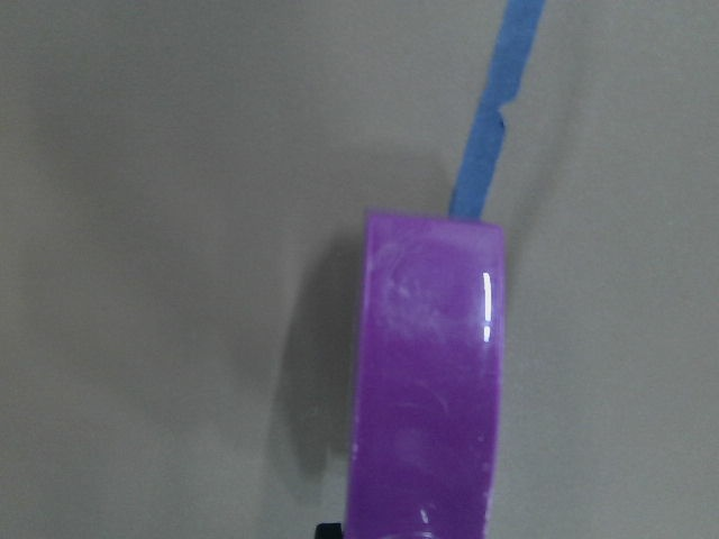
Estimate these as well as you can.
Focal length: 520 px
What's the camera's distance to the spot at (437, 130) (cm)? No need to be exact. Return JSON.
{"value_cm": 15}
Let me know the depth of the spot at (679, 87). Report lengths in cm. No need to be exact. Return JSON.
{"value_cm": 14}
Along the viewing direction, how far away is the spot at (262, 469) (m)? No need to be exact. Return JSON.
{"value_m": 0.17}
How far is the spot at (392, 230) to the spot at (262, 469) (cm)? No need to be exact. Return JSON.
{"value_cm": 10}
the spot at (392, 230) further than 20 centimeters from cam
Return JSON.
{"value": false}
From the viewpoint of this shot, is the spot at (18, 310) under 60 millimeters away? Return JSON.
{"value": false}
